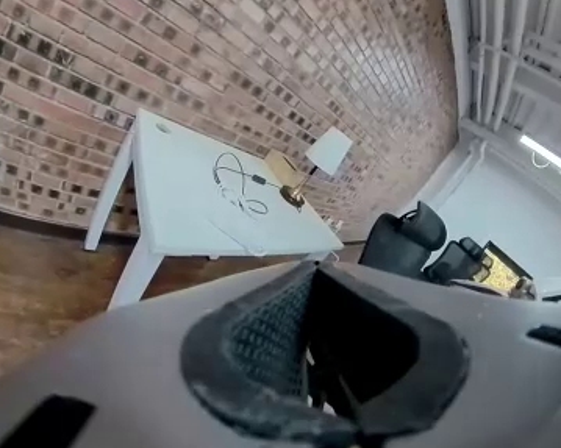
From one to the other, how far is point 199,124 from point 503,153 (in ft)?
11.950

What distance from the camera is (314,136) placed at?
51.72 inches

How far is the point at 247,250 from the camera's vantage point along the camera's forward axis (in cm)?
62.4

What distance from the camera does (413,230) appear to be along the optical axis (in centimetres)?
92.4

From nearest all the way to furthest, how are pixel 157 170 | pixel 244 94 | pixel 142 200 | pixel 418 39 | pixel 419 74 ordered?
pixel 142 200
pixel 157 170
pixel 244 94
pixel 418 39
pixel 419 74

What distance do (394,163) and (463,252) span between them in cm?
150.7

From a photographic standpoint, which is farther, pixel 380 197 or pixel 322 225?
pixel 380 197

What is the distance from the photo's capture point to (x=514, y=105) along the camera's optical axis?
1.909 metres

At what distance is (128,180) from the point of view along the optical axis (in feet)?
3.089

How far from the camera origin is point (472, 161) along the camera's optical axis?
285.2 cm

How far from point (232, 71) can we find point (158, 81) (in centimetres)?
28.3

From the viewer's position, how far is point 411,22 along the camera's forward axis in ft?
3.039

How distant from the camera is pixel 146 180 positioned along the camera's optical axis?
53.9cm

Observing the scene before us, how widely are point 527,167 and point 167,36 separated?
3.890m

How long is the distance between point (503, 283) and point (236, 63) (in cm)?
437.0

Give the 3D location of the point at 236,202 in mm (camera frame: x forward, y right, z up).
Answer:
(751, -139, 66)

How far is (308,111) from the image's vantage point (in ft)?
3.716

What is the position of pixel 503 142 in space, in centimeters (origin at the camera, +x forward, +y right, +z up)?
(220.5, 299.4, 88.4)

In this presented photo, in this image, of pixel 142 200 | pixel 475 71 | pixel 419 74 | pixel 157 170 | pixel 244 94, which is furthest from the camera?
pixel 475 71

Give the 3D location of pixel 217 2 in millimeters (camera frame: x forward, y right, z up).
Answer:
(552, -242, 711)

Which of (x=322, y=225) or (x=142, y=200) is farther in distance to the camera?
(x=322, y=225)

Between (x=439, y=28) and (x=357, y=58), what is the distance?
0.891 metres

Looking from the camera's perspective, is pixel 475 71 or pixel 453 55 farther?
pixel 475 71
